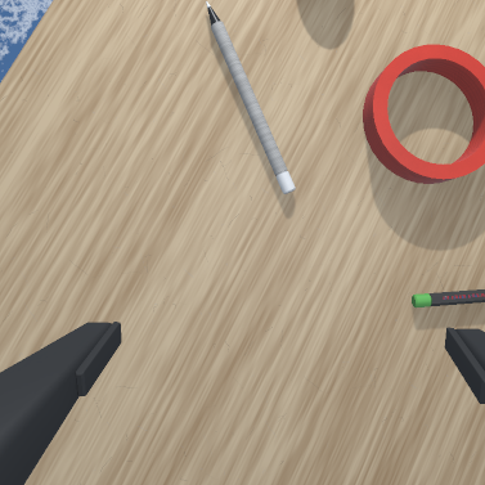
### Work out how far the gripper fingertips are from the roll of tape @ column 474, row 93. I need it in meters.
0.292

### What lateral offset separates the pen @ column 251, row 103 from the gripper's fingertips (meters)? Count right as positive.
-0.024

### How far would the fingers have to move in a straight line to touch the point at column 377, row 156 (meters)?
0.244

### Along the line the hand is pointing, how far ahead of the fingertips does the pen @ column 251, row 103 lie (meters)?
0.227

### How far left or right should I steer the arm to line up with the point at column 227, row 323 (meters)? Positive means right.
-0.039

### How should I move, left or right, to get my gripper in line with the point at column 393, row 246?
right

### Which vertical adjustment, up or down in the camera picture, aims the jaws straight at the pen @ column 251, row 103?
up

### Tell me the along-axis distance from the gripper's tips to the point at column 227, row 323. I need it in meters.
0.185

